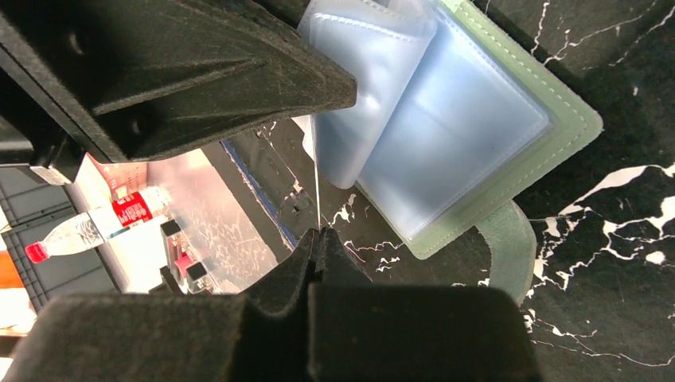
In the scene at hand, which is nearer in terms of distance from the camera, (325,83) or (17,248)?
(325,83)

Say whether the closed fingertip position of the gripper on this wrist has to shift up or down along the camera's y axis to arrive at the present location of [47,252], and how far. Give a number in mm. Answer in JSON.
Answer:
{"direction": "down", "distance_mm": 83}

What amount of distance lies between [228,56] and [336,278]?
6.8cm

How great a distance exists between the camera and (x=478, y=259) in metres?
0.15

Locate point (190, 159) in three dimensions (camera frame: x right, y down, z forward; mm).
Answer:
(-187, -44, 437)

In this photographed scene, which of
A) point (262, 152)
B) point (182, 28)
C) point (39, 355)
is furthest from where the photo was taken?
point (262, 152)

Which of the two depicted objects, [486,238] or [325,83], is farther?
[486,238]

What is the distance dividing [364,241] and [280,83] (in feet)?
0.43

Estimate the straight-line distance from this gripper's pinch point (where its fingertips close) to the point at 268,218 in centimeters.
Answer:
17.4

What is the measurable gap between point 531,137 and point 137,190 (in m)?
0.78

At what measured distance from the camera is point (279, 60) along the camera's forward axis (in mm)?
100

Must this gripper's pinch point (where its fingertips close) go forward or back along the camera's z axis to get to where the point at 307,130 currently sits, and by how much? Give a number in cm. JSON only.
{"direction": "forward", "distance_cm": 5.9}

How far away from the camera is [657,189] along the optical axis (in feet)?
0.32

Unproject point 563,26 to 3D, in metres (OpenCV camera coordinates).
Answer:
(0.064, -0.048, 0.098)

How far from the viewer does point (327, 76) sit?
0.11 m

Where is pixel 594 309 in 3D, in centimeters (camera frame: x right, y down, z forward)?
(9.3, 4.2, 12.4)

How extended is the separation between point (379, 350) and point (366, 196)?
0.16 m

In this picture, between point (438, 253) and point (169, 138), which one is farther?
point (438, 253)

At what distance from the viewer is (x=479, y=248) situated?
0.15 m

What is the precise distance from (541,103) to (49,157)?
14.5cm

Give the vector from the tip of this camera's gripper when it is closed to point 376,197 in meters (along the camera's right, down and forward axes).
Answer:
(0.028, -0.016, 0.027)

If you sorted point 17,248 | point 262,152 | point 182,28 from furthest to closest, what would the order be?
point 17,248
point 262,152
point 182,28

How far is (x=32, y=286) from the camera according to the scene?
180.0 cm

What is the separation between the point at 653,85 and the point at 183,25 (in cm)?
12.3

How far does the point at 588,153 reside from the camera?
0.11 metres

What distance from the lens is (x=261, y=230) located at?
339mm

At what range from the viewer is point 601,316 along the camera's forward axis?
123 mm
